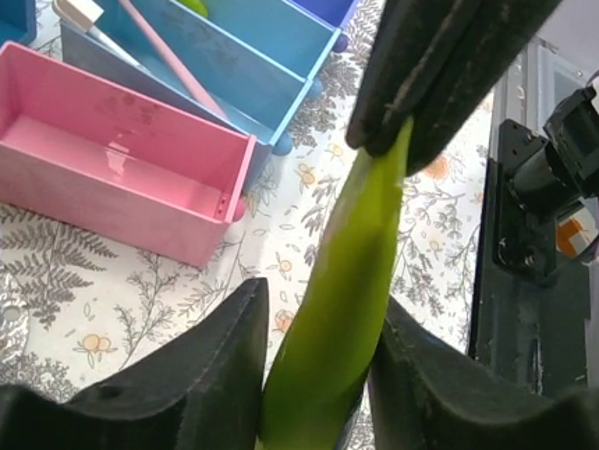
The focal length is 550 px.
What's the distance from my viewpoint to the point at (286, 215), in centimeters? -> 44.9 cm or so.
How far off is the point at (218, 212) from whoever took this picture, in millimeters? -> 417 mm or so.
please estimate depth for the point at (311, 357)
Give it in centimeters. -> Looks like 9.7 cm.
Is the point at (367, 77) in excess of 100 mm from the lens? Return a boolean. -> false
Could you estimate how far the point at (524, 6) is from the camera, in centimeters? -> Looks like 6.1 cm.
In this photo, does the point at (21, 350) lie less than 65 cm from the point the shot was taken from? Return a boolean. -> true
